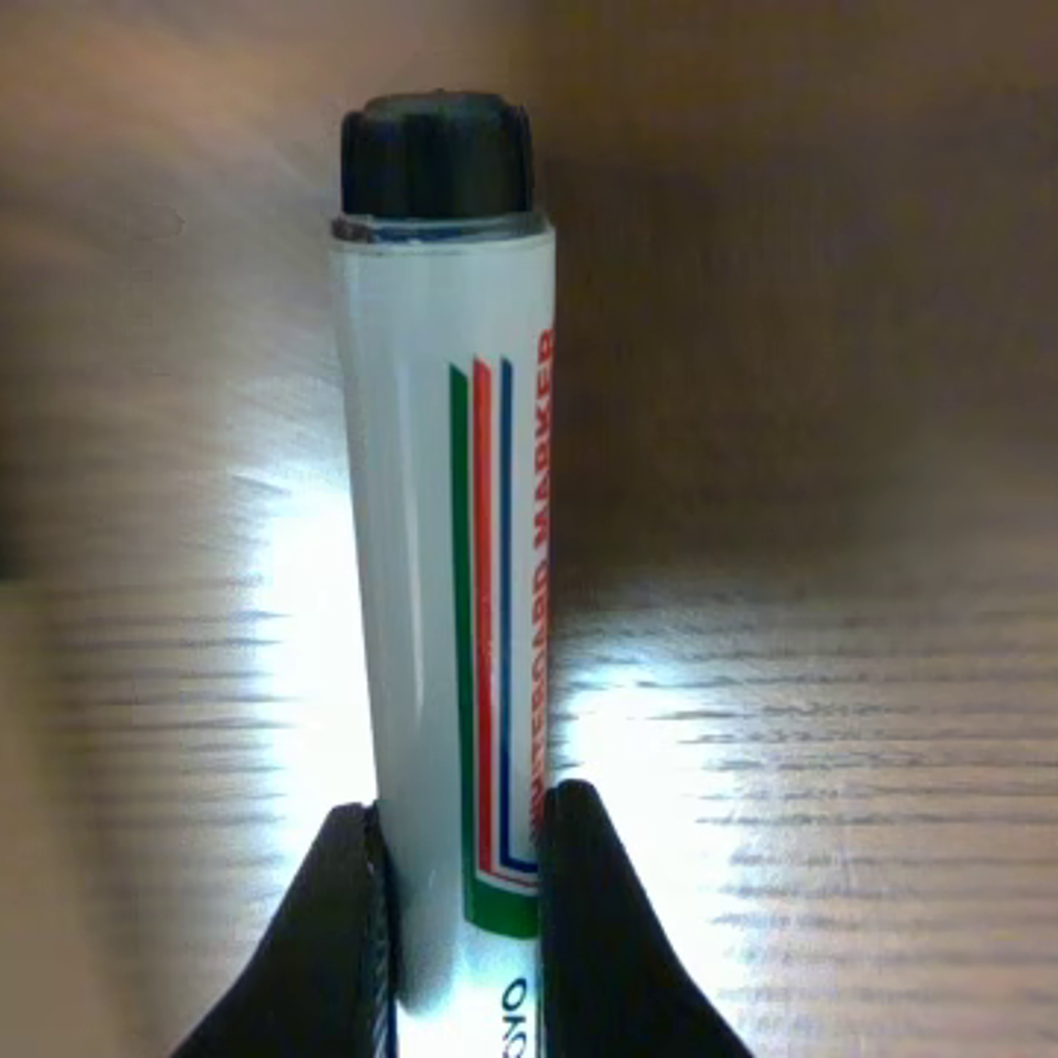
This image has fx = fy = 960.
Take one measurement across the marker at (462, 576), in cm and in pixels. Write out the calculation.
Physical size ≈ 1.4 cm
Opposite edges: (362, 576), (548, 576)
Apparent size = 548 − 362 = 186 px
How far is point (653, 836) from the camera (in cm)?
12.4
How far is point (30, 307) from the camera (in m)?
0.115
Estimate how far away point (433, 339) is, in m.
0.064
